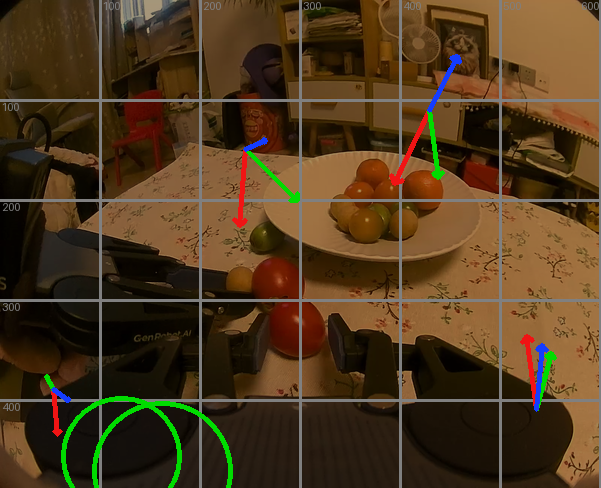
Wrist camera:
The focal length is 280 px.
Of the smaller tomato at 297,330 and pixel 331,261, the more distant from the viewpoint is pixel 331,261.
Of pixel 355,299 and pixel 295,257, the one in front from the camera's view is pixel 355,299.
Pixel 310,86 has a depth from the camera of 105.8cm.
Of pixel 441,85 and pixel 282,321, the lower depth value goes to pixel 282,321.
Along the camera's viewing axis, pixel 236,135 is 143.8cm out.
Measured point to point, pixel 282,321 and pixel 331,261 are 10.5cm apart.
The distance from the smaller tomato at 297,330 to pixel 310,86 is 120.0cm.
